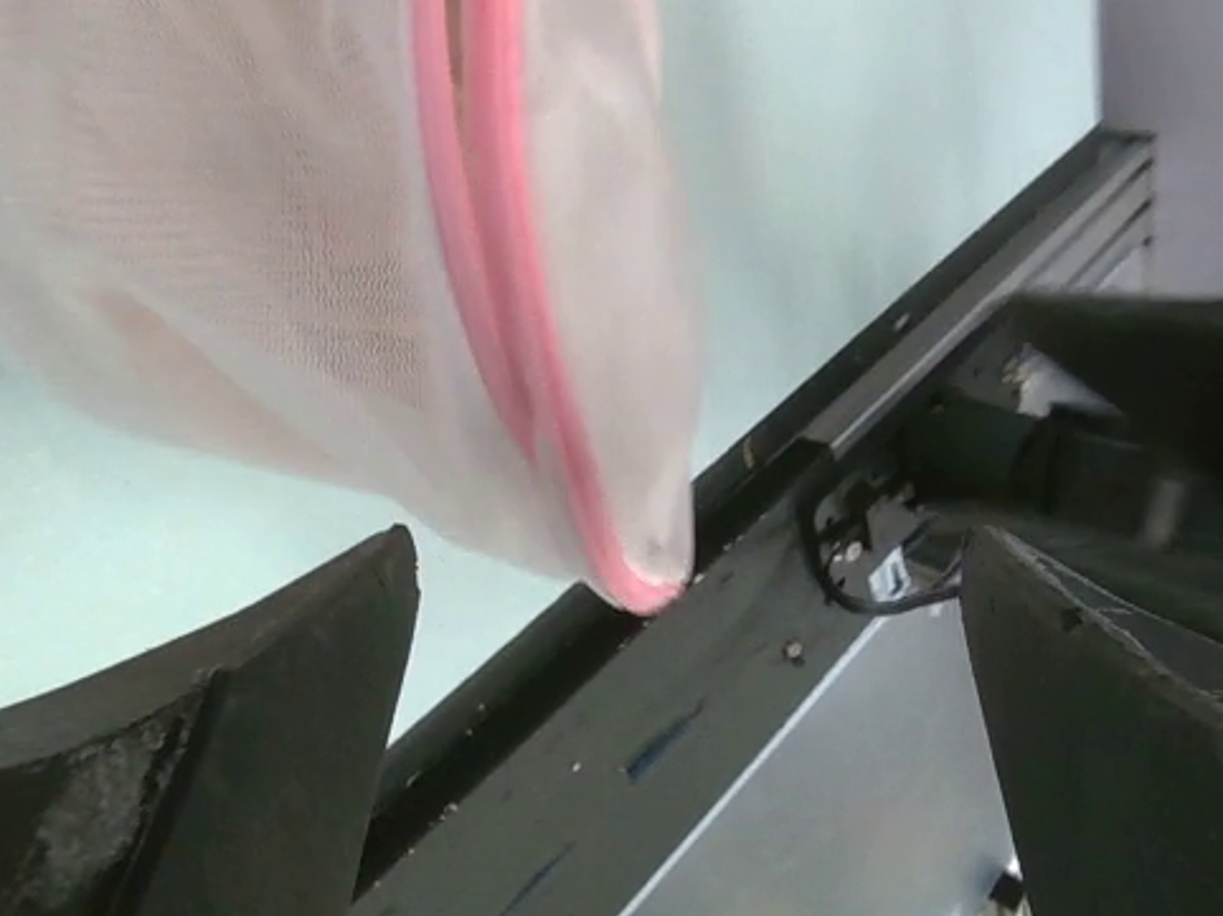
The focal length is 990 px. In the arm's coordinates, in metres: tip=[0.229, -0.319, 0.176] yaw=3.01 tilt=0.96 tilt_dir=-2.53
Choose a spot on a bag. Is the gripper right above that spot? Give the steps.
Bag: at (277, 140)
Spot straight below the gripper: (229, 387)
Offset right in the image ≈ -0.021 m, after correcting for the viewing angle (in raw pixels, the point is right of the landing spot)
Offset up in the image ≈ 0.062 m
Image right, in the arm's axes = (cos(yaw), sin(yaw)) = (cos(3.01), sin(3.01)) = (-0.991, 0.131)
Image up, in the arm's axes = (-sin(yaw), cos(yaw)) = (-0.131, -0.991)
Move = offset right × image right + offset up × image up = -0.021 × (-0.991, 0.131) + 0.062 × (-0.131, -0.991) = (0.013, -0.064) m
New position = tip + move = (0.229, -0.319) + (0.013, -0.064) = (0.242, -0.383) m
Length of the move = √(0.013² + (-0.064)²) = 0.065 m
Lined up (within 0.02 m)? 0.065 ≥ 0.02, so no
